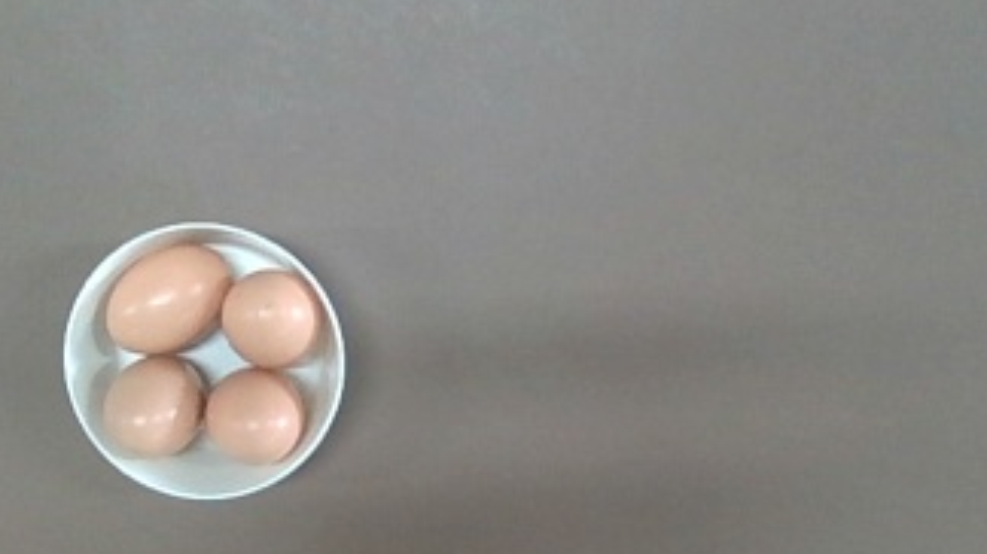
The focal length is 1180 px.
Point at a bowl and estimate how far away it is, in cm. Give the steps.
Pixel: (202, 473)
Edge pixels: (65, 362), (342, 362)
Span in the image = 342 - 65 = 277 px
Actual span: about 12.0 cm
Depth = focal length * actual span / span in the image = 1180 * 12.0 / 277 = 51.1 cm
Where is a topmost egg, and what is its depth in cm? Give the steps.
Pixel: (166, 299)
Edge pixels: (108, 298), (220, 298)
Span in the image = 220 - 108 = 112 px
Actual span: about 4.8 cm
Depth = focal length * actual span / span in the image = 1180 * 4.8 / 112 = 50.6 cm
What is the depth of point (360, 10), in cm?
52.4
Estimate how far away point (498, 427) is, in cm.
55.4
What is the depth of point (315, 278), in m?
0.542
